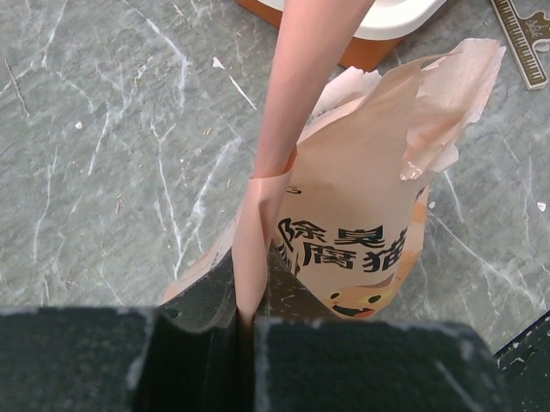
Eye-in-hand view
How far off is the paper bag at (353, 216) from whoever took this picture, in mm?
About 153 millimeters
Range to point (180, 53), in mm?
About 467 millimeters
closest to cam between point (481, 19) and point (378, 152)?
Point (378, 152)
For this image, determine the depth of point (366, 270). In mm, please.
About 192 millimeters
